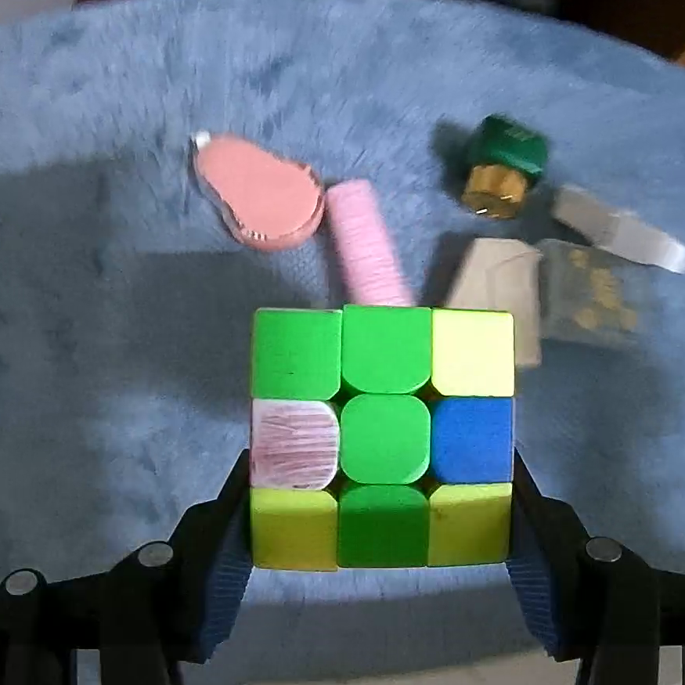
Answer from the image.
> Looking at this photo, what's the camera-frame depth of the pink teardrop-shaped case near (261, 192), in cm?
Roughly 20.8 cm from the viewpoint.
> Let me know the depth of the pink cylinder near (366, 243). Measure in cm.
Its depth is about 20.4 cm.
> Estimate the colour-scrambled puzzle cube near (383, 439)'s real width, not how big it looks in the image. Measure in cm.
5.1 cm, roughly.
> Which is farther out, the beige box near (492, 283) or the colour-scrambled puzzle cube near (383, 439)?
The more distant is the beige box.
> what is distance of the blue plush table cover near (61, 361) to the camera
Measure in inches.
Somewhere near 7.5 in.
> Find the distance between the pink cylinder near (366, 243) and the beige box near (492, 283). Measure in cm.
That's roughly 5.7 cm.
